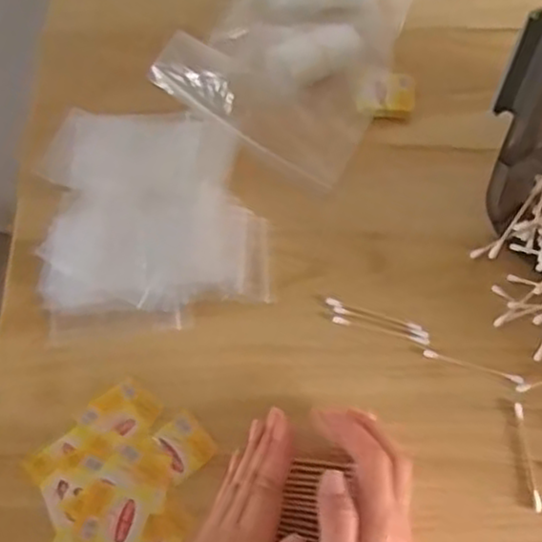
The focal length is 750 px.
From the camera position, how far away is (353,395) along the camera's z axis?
51.5 centimetres

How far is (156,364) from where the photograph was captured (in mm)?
536

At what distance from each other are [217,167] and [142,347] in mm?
155

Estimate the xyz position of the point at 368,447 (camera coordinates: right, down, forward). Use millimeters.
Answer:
(58, 105, 442)

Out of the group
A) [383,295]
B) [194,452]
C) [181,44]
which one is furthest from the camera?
[181,44]

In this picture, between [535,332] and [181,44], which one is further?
[181,44]

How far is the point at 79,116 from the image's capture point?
1.971 ft

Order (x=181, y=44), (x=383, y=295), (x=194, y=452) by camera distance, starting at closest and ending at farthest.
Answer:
(x=194, y=452) < (x=383, y=295) < (x=181, y=44)

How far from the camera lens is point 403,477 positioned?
448 millimetres

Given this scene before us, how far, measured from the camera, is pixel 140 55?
702 mm

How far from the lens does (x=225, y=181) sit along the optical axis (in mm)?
589

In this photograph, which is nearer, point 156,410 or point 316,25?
point 156,410

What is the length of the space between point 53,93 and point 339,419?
404mm

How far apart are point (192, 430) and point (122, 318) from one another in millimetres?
100

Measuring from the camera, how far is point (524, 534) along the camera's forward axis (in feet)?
1.542

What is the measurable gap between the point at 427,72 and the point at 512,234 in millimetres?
174

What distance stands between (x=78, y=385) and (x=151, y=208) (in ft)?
0.465

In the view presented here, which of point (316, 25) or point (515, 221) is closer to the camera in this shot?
point (515, 221)

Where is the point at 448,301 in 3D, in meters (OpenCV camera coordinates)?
(0.132, 0.022, 0.551)

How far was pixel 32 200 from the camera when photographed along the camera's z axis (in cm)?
59.7

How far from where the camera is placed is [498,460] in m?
0.495

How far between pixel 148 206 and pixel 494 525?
33.3 centimetres

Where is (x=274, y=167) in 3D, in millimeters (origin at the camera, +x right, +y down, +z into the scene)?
(3, -83, 602)
